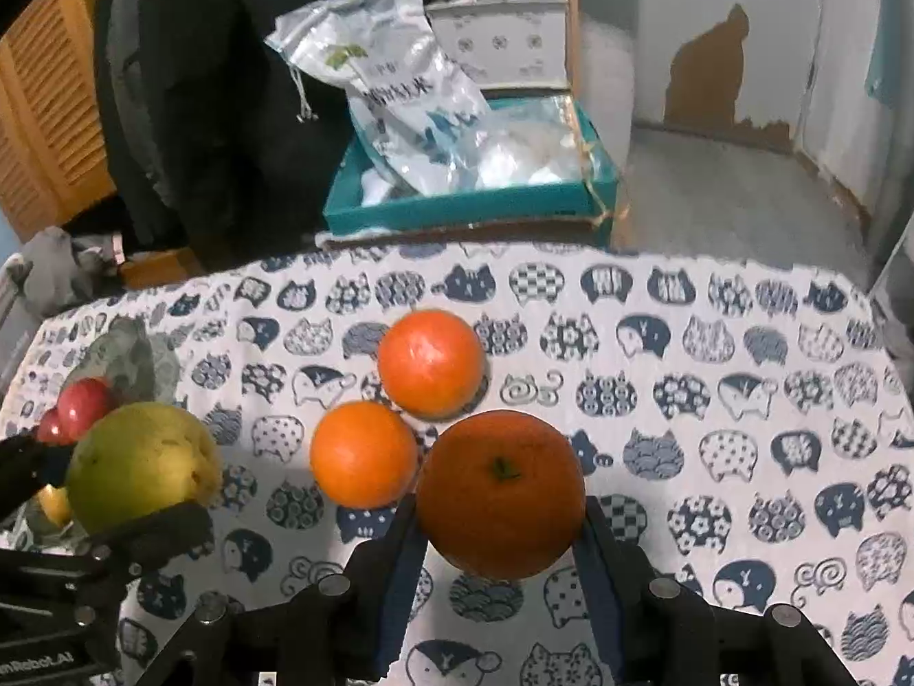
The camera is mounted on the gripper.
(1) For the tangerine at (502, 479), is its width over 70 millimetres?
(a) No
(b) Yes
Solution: a
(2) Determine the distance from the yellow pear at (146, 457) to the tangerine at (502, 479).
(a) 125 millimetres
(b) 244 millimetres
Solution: a
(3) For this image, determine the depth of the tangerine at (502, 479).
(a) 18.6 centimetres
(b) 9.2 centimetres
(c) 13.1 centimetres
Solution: b
